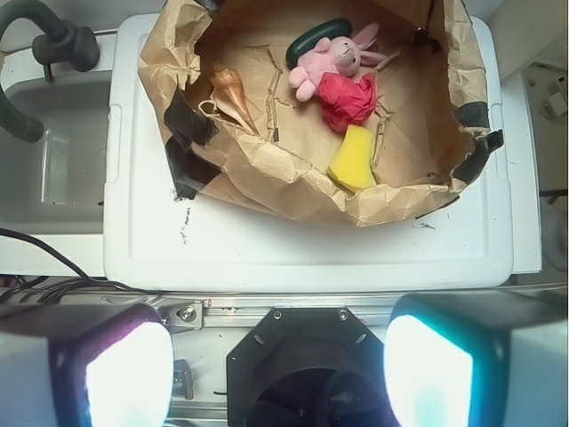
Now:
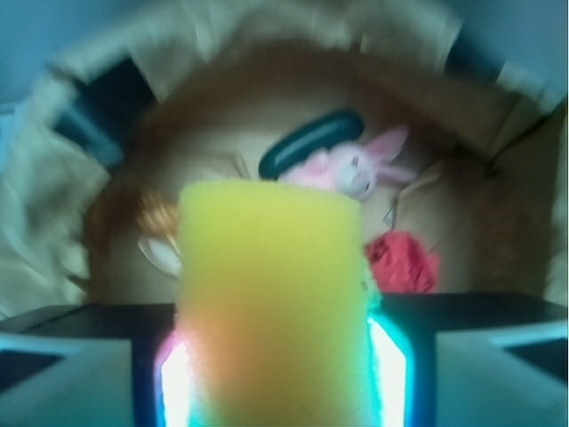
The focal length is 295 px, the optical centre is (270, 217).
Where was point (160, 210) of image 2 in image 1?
[226, 72]
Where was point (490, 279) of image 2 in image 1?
[442, 126]
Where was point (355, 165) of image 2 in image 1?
[346, 44]
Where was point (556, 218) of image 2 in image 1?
[447, 37]
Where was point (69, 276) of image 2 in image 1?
[194, 70]
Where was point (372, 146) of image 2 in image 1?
[357, 38]
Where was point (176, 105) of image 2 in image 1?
[231, 16]
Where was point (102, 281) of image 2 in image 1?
hidden
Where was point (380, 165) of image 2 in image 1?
[362, 50]
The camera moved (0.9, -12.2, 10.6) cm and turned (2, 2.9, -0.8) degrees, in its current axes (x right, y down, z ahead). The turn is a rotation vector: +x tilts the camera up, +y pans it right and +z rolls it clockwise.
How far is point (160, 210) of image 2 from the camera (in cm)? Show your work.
In image 1: (226, 72)
Lens distortion: small
Without the rotation = (226, 72) rotated by (-2, -2.9, 0.8) degrees = (213, 83)
Shift in y = 83 − 210 = -127 px
Pixels from centre = 83 − 217 = -134 px
Depth = (focal length × move down − pixels from centre × move ahead) / shift = (295 × (-12.2) − (-134) × 10.6) / (-127) = (-3599 − (-1420.4)) / (-127) = -2178.6 / (-127) = 17.2 cm
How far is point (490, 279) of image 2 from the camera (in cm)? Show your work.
In image 1: (442, 126)
Lens distortion: too large to triangulate
Depth ≈ 19.1 cm
